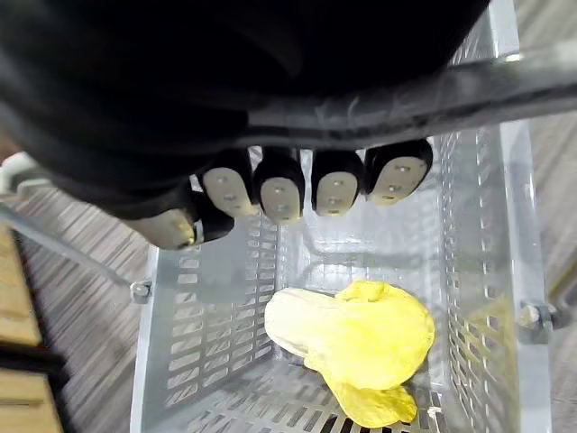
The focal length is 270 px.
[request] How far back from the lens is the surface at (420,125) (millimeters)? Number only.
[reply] 59
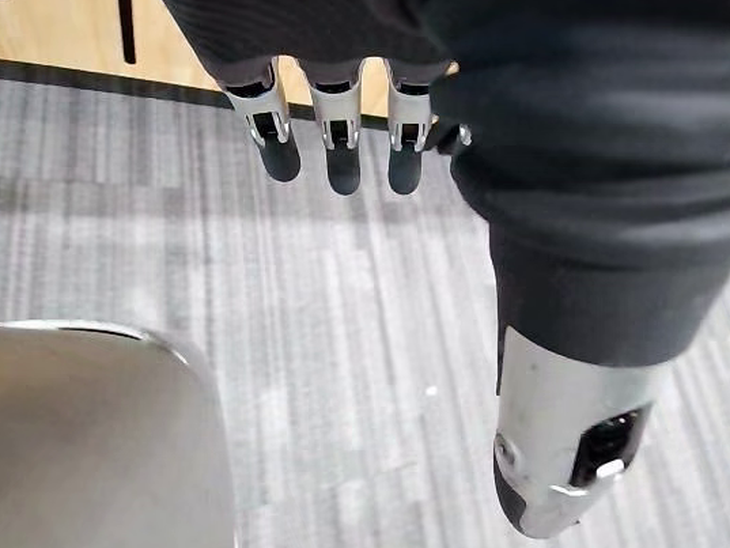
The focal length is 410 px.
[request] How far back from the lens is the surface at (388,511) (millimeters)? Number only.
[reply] 630
